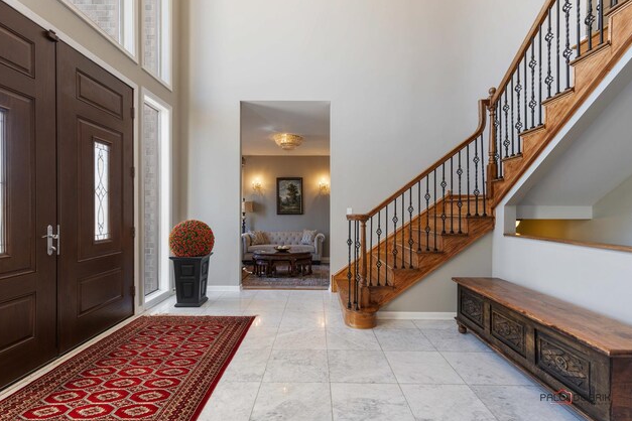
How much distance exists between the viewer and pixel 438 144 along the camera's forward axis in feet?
16.1

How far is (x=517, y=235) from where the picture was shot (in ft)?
10.6

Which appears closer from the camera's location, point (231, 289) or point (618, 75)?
point (618, 75)

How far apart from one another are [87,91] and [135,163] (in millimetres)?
954

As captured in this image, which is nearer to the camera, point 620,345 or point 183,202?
point 620,345

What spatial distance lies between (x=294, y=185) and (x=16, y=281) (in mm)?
7266

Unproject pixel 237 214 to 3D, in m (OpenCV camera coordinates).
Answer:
(-1.20, 0.05, 4.97)

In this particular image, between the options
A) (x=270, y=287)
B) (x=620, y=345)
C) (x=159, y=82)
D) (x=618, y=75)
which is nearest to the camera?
(x=620, y=345)

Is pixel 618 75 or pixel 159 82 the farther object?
pixel 159 82

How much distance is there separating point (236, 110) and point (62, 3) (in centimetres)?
244

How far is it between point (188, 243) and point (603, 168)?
4.41 meters

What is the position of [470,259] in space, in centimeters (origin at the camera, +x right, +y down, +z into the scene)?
(168, 53, 357)

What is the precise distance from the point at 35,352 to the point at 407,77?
17.2 feet

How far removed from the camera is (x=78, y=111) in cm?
286

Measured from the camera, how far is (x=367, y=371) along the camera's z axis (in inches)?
97.0

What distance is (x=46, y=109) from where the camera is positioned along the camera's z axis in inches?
98.8

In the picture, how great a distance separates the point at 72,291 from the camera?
9.11 ft

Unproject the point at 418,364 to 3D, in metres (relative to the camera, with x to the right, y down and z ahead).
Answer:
(0.81, 1.22, 2.59)

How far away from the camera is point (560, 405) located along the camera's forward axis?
79.9 inches

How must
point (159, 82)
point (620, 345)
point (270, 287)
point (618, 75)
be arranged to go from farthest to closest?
point (270, 287) > point (159, 82) > point (618, 75) > point (620, 345)

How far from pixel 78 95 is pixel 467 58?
4930mm

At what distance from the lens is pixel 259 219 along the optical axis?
9.26m

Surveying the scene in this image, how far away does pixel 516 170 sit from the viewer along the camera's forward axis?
312 cm
